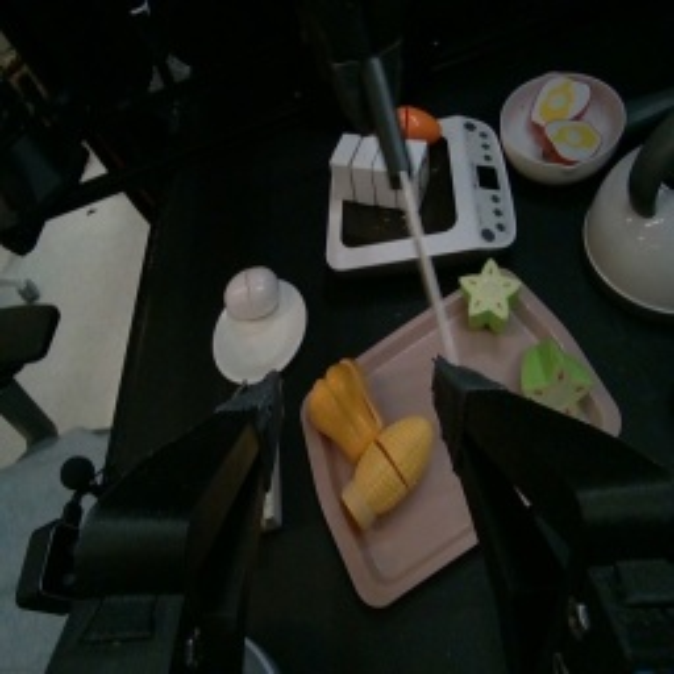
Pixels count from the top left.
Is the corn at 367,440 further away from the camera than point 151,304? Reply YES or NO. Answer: NO
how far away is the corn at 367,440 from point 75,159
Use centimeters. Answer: 53cm
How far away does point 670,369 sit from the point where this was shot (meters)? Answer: 0.31m
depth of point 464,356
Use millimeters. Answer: 352mm
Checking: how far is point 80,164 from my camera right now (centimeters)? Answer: 58cm
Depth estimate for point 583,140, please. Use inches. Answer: 15in
